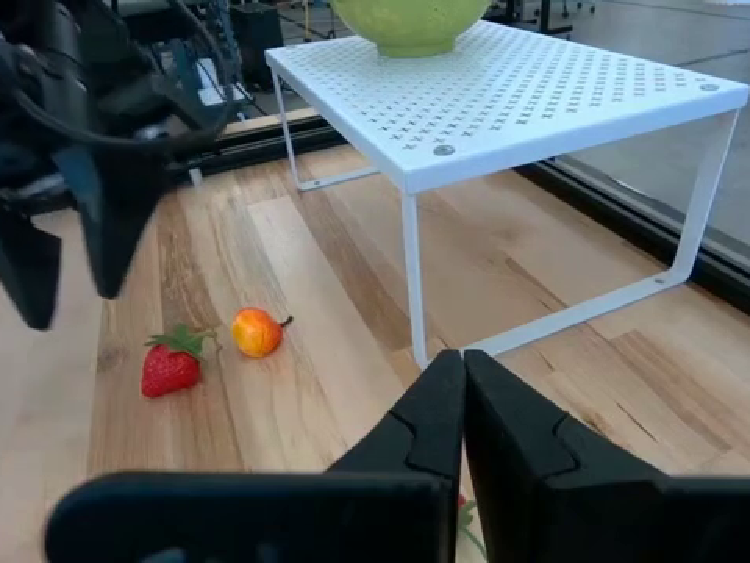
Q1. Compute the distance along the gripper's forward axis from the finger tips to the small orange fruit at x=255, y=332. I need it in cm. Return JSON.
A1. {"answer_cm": 19.7}

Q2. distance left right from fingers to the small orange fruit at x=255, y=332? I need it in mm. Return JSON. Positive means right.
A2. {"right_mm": -115}

